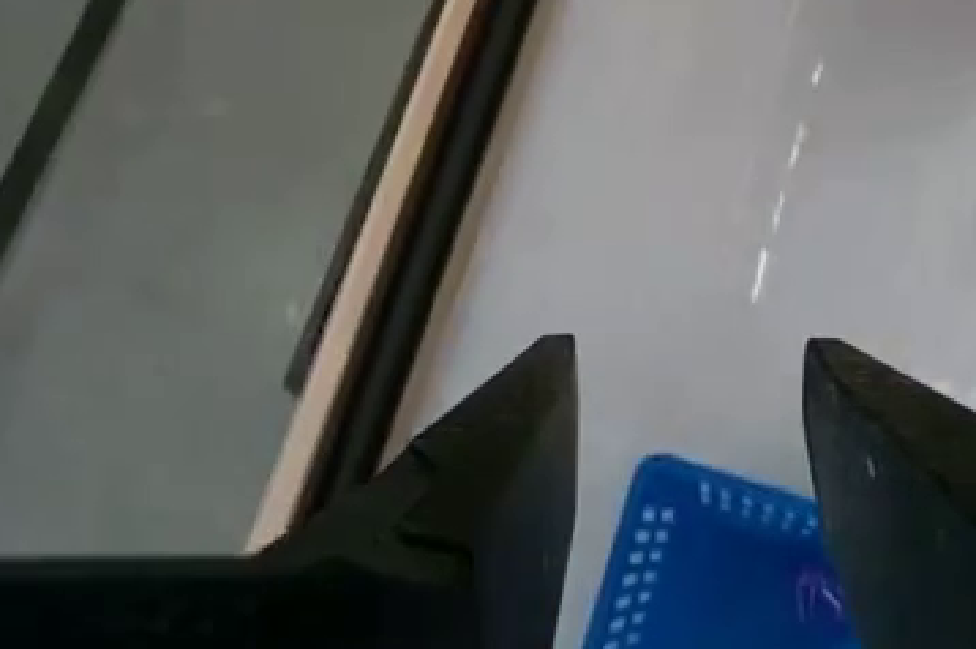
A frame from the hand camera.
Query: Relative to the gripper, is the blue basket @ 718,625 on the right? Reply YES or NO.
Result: YES.
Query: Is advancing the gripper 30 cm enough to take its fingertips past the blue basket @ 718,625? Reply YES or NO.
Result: YES.
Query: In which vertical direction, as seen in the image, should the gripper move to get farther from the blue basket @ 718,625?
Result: up
